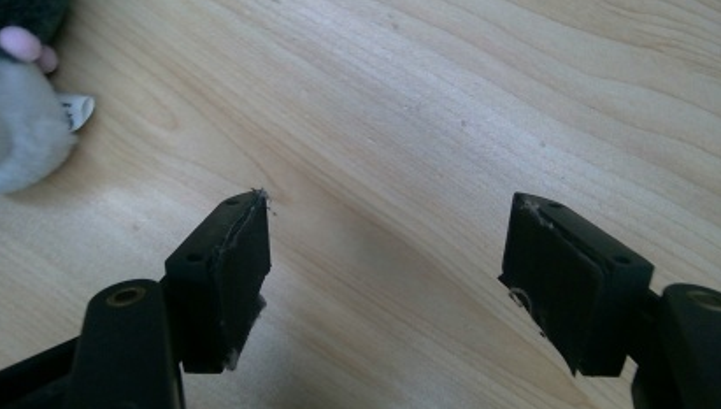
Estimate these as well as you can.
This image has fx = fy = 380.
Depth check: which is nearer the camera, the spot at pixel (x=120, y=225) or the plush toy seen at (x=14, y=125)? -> the plush toy seen at (x=14, y=125)
